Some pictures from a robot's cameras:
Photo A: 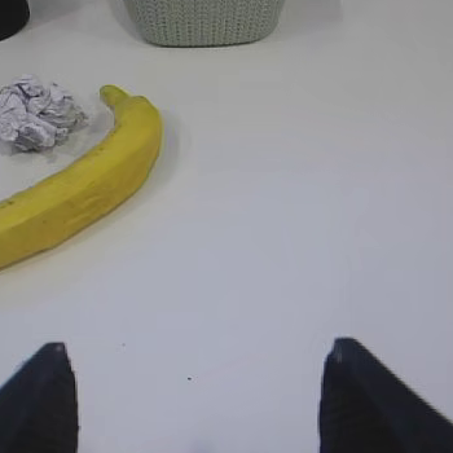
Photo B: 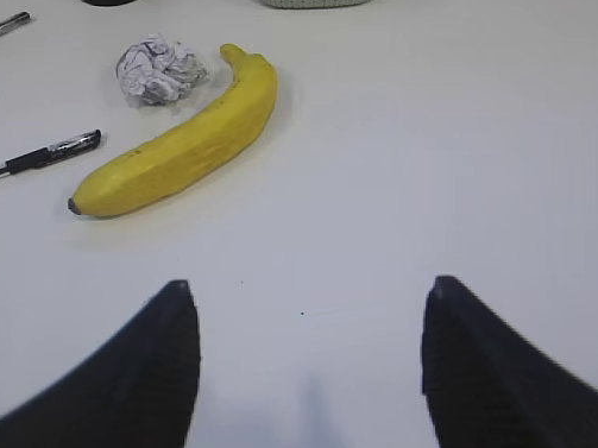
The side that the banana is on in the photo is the left.
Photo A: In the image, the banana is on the left.
